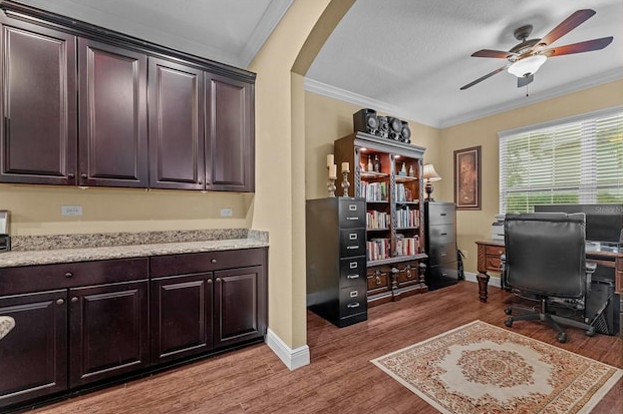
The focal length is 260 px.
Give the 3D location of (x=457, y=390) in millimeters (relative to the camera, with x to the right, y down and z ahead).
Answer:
(967, 1214, 1737)

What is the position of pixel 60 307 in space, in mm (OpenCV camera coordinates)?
(-1589, 636, 1655)

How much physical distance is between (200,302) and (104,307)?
0.61m

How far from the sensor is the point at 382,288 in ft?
11.2

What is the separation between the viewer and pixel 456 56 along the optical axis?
2.86m

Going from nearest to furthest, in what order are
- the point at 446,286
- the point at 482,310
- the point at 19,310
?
the point at 19,310 → the point at 482,310 → the point at 446,286

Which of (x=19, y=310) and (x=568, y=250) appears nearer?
(x=19, y=310)

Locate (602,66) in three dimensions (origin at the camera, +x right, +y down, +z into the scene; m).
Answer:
(3.32, -1.60, 3.05)

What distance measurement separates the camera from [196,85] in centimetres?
232

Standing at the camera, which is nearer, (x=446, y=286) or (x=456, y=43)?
(x=456, y=43)

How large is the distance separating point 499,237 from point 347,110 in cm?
274

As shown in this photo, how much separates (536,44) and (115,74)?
341cm

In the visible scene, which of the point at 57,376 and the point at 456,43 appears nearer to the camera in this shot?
the point at 57,376

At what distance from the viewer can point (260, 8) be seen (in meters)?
2.14

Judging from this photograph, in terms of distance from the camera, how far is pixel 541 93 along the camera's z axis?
3.71 meters

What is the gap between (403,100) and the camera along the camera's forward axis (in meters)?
4.03

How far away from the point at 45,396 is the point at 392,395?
2.18m

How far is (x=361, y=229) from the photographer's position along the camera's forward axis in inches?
115

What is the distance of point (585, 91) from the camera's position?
338 cm

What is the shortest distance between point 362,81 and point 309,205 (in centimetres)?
174

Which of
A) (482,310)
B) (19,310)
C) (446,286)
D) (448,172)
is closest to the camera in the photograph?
(19,310)

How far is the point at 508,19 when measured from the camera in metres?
2.31

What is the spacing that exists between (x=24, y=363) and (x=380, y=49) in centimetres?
371
